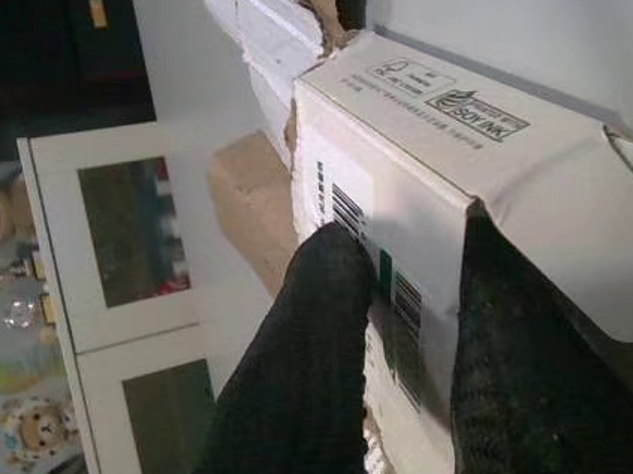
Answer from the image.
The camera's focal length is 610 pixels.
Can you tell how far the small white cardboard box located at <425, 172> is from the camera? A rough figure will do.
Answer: 8 cm
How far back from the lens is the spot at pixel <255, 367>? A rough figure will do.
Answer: 7 cm
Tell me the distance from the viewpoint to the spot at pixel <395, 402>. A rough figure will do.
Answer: 11 cm
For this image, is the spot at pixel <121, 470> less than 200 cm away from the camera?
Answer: yes
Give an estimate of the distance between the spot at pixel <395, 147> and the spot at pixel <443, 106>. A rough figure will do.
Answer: 1 cm
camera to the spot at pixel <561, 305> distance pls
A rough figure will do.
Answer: 7 cm
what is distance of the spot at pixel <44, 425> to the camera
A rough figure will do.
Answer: 120 cm
